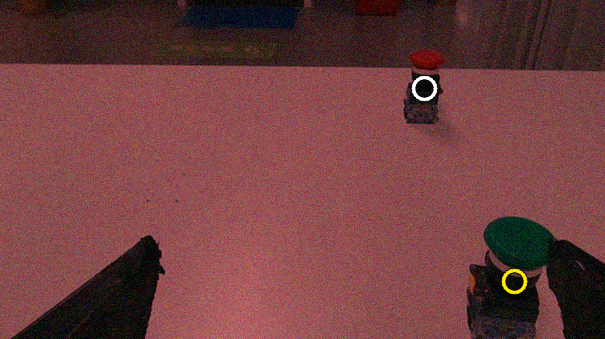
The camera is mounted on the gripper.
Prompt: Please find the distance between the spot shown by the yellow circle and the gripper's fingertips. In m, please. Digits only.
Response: 0.177

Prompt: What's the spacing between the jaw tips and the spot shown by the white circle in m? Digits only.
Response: 0.424

